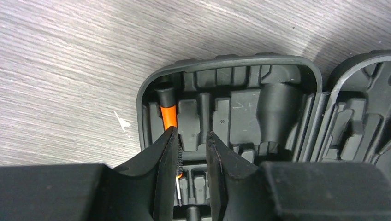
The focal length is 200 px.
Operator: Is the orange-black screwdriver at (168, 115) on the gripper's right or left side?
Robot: left
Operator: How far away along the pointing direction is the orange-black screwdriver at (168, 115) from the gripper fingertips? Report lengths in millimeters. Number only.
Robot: 18
